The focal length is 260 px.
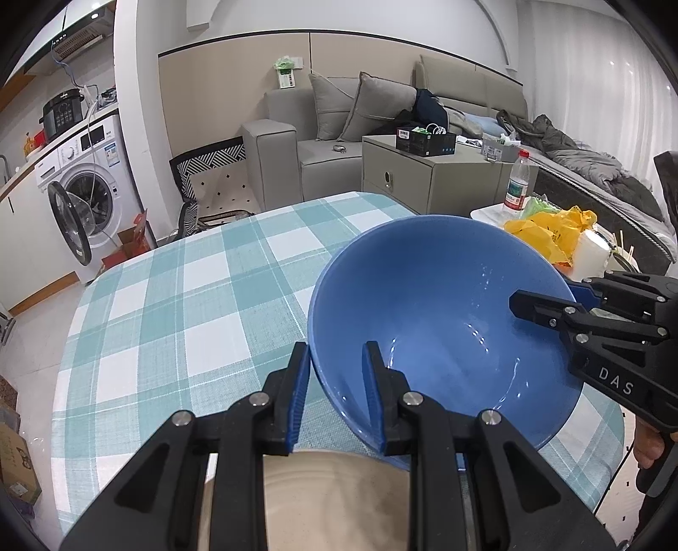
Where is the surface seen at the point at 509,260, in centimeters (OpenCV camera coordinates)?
(12.8, -1.6, 16.2)

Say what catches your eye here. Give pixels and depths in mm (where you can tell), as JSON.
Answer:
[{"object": "beige plate", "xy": [339, 500], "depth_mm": 139}, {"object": "checked tablecloth", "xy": [177, 304], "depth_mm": 316}, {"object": "washing machine", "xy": [89, 182]}, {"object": "large blue bowl", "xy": [440, 322], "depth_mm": 198}]

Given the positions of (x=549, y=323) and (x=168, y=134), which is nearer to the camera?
(x=549, y=323)

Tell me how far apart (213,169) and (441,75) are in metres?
2.00

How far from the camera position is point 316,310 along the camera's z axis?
5.52 inches

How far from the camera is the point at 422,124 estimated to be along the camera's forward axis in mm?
1271

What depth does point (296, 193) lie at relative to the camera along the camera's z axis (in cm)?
117.7

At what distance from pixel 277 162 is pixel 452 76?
189.3cm

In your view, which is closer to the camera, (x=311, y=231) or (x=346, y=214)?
(x=311, y=231)

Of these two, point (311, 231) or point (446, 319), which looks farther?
point (311, 231)

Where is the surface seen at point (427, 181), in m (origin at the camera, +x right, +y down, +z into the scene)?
(0.265, -0.297, 0.695)

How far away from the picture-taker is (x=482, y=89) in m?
1.75

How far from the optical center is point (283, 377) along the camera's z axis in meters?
0.09

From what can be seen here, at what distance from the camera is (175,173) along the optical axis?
1.36 meters

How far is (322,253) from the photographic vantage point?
39.2 cm

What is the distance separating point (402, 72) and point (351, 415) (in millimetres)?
2359

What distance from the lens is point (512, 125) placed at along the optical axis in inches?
61.54

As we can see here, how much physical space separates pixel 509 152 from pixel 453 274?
0.90 metres
